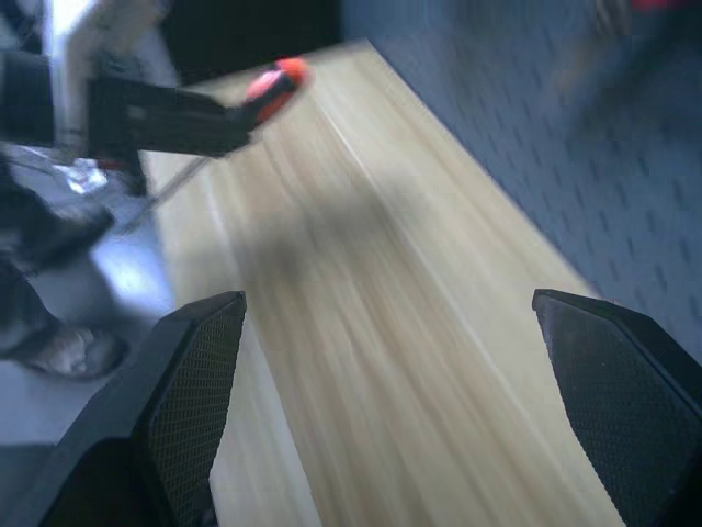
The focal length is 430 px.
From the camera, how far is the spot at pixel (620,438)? 7.3cm.
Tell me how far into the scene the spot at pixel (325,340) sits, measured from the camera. 32.5cm.
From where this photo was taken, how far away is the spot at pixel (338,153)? 45.2cm.
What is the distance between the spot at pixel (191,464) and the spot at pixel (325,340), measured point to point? 25.5cm.
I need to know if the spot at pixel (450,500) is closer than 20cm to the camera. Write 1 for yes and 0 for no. 0
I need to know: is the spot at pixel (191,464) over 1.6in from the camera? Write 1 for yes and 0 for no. 1
